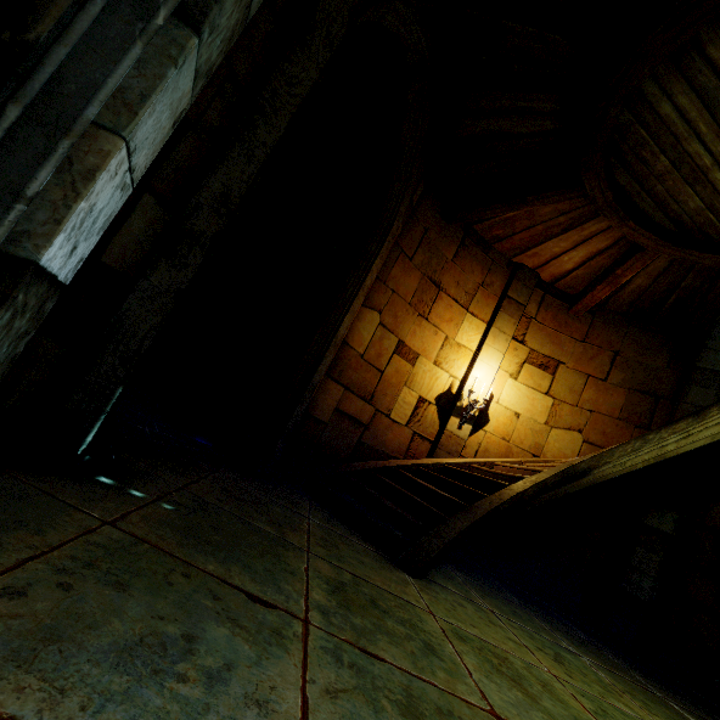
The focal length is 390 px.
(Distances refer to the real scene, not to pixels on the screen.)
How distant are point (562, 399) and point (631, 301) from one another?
224cm

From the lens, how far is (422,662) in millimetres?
2170

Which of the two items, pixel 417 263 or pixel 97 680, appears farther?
pixel 417 263

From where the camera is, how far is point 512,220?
23.0ft

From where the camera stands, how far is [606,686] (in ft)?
11.7

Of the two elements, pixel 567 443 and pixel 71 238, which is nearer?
pixel 71 238

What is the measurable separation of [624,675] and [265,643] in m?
5.03

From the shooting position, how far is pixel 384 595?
2.96 m

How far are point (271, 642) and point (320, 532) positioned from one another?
88.7 inches

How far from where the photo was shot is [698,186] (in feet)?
15.4

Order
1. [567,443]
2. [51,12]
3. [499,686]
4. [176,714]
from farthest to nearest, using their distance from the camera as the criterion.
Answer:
[567,443] > [499,686] > [176,714] > [51,12]

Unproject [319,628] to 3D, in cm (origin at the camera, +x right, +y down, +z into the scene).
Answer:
(-21, 138, 196)

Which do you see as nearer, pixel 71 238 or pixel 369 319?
pixel 71 238

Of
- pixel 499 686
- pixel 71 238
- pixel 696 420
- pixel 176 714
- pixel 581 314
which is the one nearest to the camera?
pixel 71 238

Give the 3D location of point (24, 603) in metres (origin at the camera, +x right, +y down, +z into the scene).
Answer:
(-1.05, 0.77, 1.19)

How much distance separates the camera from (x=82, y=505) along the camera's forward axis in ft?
6.47

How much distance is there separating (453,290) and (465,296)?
0.31 meters

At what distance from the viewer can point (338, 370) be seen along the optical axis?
621cm

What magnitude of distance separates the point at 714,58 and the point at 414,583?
18.2 ft

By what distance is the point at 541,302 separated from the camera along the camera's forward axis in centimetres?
805

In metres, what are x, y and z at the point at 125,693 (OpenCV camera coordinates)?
(-0.66, 0.94, 1.06)

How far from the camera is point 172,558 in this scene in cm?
190

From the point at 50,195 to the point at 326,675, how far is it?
6.34 ft
